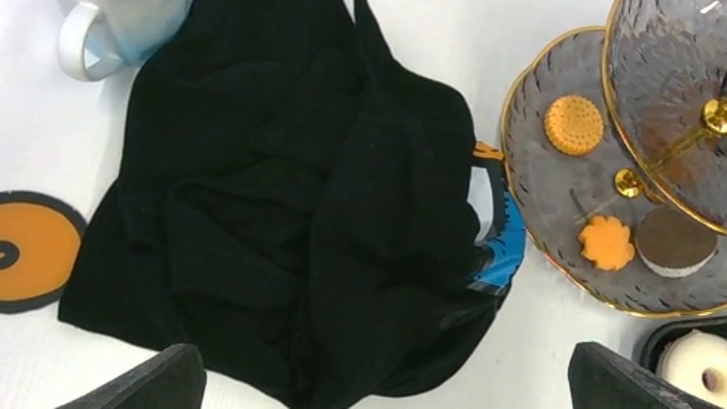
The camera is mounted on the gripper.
(1) To push the orange coaster seen at 11,249 off the nearer of the photo's left and right edges, which side of it do I poke, left or right?
Solution: right
(2) If I add a logo on one half, which half makes it overlap the part of the orange coaster seen at 11,249, left or right?
Solution: left
